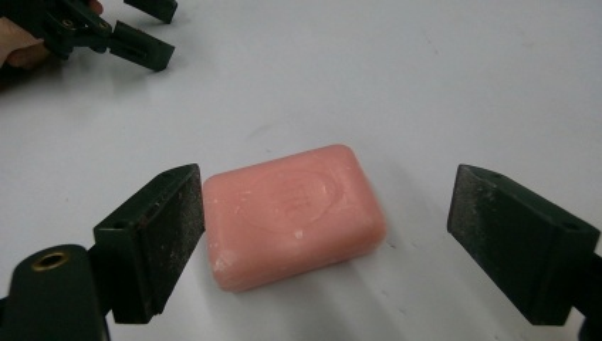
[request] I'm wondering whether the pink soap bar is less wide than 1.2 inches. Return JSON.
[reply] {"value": false}
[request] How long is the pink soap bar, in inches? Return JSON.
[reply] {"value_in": 2.9}
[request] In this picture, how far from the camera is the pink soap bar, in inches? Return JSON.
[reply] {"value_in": 5.2}
